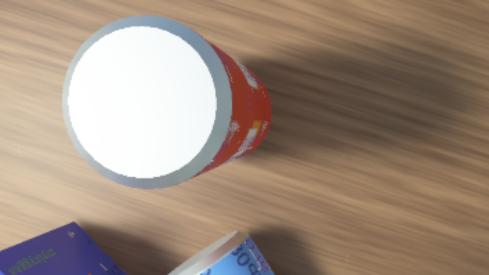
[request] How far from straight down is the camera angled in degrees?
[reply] 9
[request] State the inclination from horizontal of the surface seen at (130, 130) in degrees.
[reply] 0
